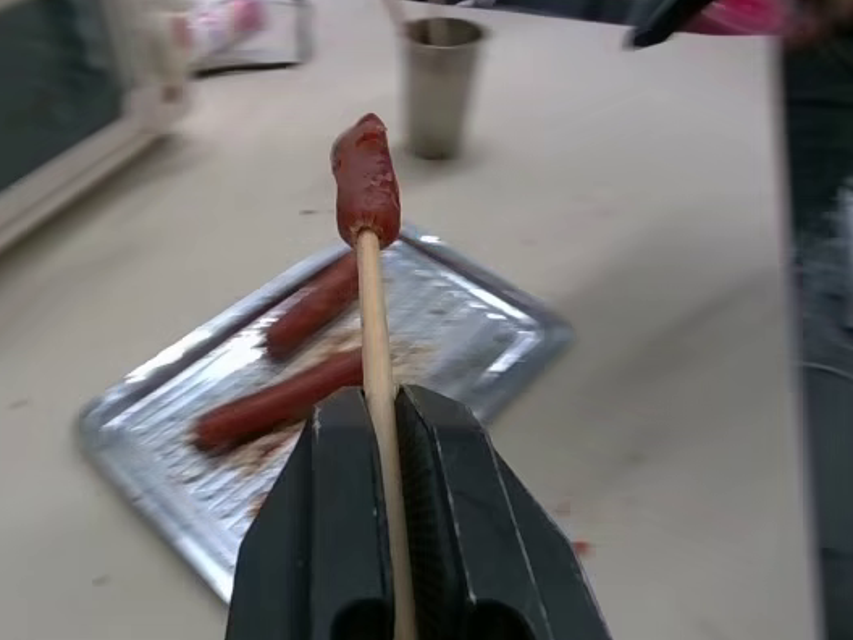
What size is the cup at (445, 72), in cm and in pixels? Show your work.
Real size ~ 9.7 cm
Edges: (445, 18), (445, 157)
Apparent size = 157 - 18 = 139 px
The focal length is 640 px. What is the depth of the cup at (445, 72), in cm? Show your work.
Depth = focal length * real size / apparent size = 640 * 9.7 / 139 = 44.7 cm
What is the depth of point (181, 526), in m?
0.259
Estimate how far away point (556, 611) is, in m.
0.060
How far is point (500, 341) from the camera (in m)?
0.331
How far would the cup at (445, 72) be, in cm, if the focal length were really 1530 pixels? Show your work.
Depth = focal length * real size / apparent size = 1530 * 9.7 / 139 = 106.8 cm
